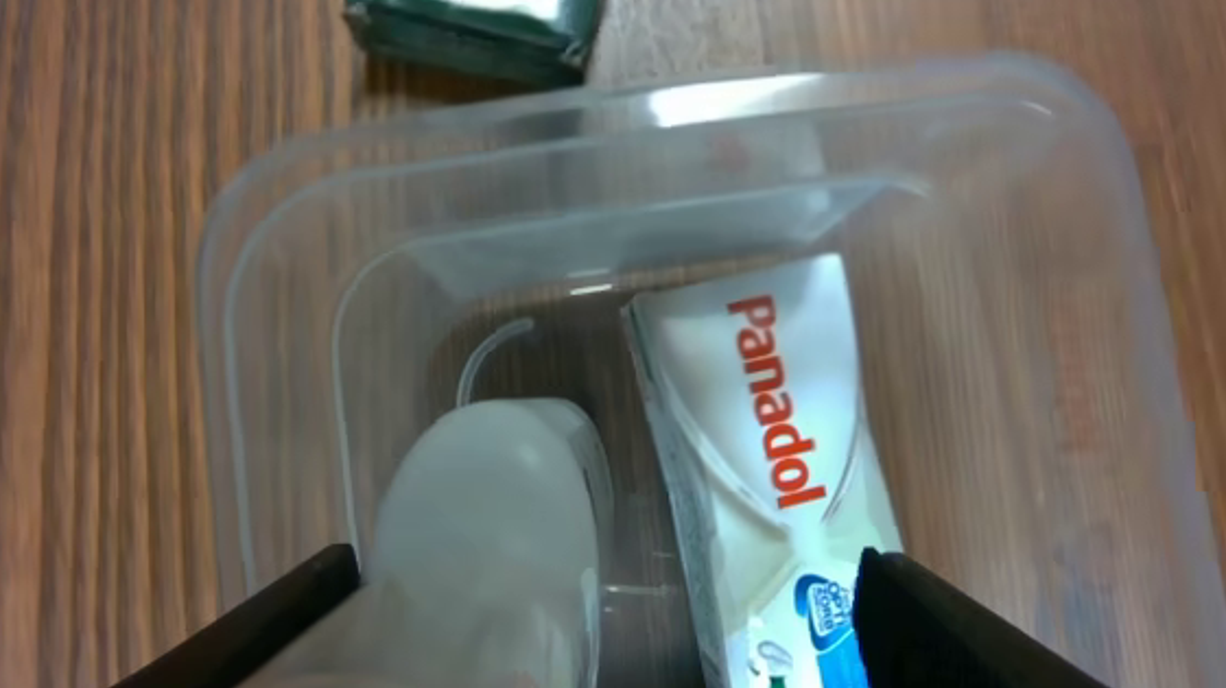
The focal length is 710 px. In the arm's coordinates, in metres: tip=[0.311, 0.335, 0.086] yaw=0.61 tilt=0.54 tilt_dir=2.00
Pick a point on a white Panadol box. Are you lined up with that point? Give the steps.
White Panadol box: pixel (779, 477)
Where the gripper would land: (590, 490)
Error right in the image ~ 0.040 m
Error up in the image ~ 0.007 m
Image right, in the arm's axes = (cos(yaw), sin(yaw)) = (cos(0.61), sin(0.61)) = (0.820, 0.573)
Image up, in the arm's axes = (-sin(yaw), cos(yaw)) = (-0.573, 0.820)
Move = error right * image right + error up * image up = 0.040 * (0.820, 0.573) + 0.007 * (-0.573, 0.820) = (0.029, 0.029) m
Goal = tip + move = (0.311, 0.335) + (0.029, 0.029) = (0.340, 0.364) m
Distance to move = sqrt(0.029**2 + 0.029**2) = 0.041 m
Lined up (within 0.02 m)? 0.041 >= 0.02, so no
